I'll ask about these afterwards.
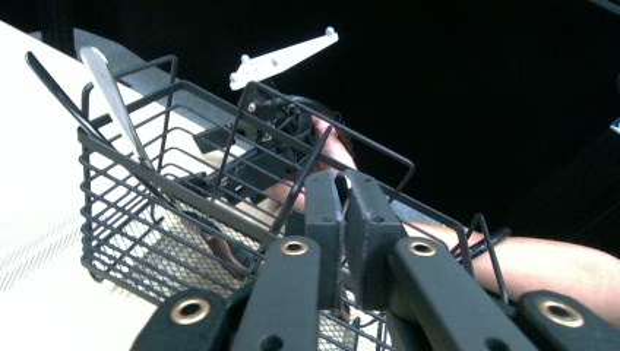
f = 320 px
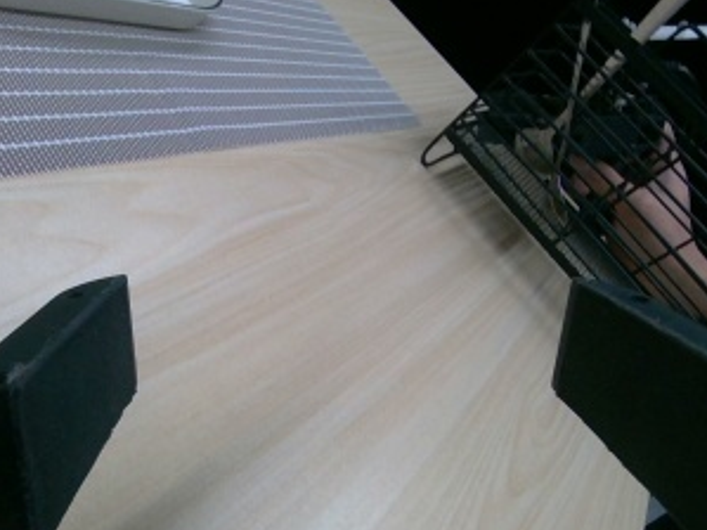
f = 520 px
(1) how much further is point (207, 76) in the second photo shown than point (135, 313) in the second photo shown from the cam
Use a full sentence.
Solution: The camera's distance to point (207, 76) in the second photo shown is greater than its distance to point (135, 313) in the second photo shown by 10.2 centimeters.
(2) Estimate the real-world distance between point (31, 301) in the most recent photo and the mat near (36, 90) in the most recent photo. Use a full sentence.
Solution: The actual distance between point (31, 301) in the most recent photo and the mat near (36, 90) in the most recent photo is close to 9.6 centimeters.
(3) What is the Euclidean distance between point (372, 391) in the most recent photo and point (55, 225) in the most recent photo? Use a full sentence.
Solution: The direct distance between point (372, 391) in the most recent photo and point (55, 225) in the most recent photo works out to 13.2 centimeters.
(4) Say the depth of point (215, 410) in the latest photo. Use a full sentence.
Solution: In camera coordinates, point (215, 410) in the latest photo has a depth of 16.0 centimeters.
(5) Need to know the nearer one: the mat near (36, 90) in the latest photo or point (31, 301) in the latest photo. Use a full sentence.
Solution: Between point (31, 301) in the latest photo and the mat near (36, 90) in the latest photo, the nearer to the camera turns out to be point (31, 301) in the latest photo.
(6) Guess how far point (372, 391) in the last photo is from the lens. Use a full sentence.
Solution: Point (372, 391) in the last photo lies at roughly 20.8 centimeters from the camera.
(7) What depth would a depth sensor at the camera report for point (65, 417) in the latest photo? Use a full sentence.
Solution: The z-distance from the camera to point (65, 417) in the latest photo is 6.6 centimeters.
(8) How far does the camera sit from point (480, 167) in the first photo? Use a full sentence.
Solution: From where the picture was taken, point (480, 167) in the first photo is about 116.0 centimeters away.
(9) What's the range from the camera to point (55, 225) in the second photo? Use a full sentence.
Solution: Point (55, 225) in the second photo lies at roughly 16.1 centimeters from the camera.
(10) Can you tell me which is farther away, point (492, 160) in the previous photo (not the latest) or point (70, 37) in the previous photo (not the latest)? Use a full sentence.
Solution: Of point (492, 160) in the previous photo (not the latest) and point (70, 37) in the previous photo (not the latest), the one farther from the camera is point (70, 37) in the previous photo (not the latest).
